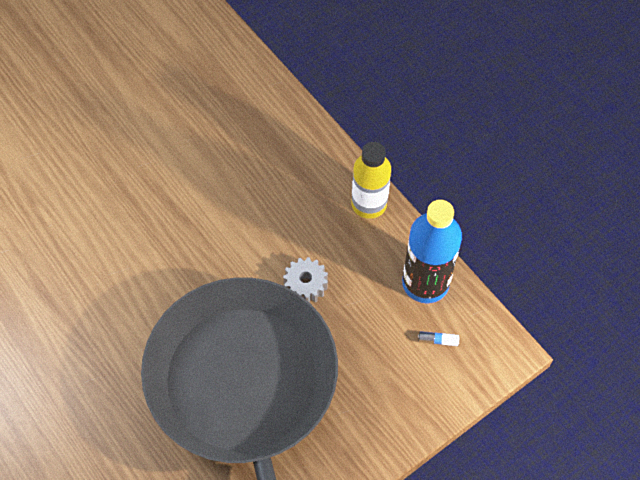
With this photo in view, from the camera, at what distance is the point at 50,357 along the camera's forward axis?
1386 millimetres

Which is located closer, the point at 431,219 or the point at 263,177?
the point at 431,219

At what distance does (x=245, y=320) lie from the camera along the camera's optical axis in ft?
4.611

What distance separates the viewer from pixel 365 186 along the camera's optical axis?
1404 mm

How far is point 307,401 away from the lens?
4.449 feet

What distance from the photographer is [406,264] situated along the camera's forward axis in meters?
1.375

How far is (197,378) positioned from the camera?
1369 mm

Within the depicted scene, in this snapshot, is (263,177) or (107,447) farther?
(263,177)

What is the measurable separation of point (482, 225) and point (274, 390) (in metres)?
1.256

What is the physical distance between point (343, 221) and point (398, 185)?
3.637 ft

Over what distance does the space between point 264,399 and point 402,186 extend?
1281mm

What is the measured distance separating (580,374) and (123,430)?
129.4cm

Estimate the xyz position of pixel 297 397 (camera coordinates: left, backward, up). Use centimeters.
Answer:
(2.8, -135.8, -19.5)

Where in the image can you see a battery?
(438,338)

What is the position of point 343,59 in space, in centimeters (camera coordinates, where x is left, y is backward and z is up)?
(-5.9, -273.4, 45.1)

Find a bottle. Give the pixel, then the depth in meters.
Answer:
[371,181], 1.394 meters

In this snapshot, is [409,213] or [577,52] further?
[577,52]

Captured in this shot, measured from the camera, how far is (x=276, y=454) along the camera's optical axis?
1.283 metres

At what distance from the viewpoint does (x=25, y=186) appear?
4.919 feet
